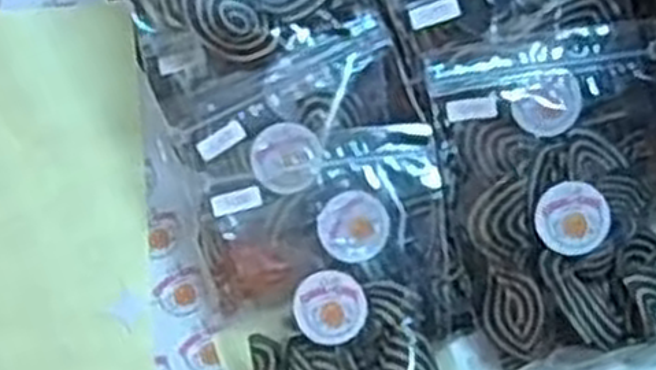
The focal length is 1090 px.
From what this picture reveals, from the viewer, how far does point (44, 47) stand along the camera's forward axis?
1.739 feet

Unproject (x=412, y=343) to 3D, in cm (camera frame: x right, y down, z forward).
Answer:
(3.5, 6.5, 44.6)

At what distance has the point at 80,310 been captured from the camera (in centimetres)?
49.2

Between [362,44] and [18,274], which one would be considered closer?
[362,44]

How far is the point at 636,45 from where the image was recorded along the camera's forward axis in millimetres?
446

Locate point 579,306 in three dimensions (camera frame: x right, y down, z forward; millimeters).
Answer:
(104, 50, 447)

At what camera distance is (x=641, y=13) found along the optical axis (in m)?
0.448

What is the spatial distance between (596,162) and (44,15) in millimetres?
275

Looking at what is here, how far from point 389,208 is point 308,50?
7.4cm

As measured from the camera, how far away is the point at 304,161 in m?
0.449

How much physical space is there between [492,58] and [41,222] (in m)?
0.221

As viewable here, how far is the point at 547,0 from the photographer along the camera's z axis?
44.4 cm

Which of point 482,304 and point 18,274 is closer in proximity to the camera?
point 482,304

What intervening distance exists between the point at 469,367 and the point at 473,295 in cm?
3.4

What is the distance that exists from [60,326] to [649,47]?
0.927ft

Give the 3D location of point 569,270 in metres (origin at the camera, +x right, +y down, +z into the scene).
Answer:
(0.099, 0.035, 0.446)

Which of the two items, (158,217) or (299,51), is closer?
(299,51)

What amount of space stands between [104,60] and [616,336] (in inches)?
10.63

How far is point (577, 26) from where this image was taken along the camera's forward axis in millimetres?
451

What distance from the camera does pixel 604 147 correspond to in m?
0.448

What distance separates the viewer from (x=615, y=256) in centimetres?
44.7
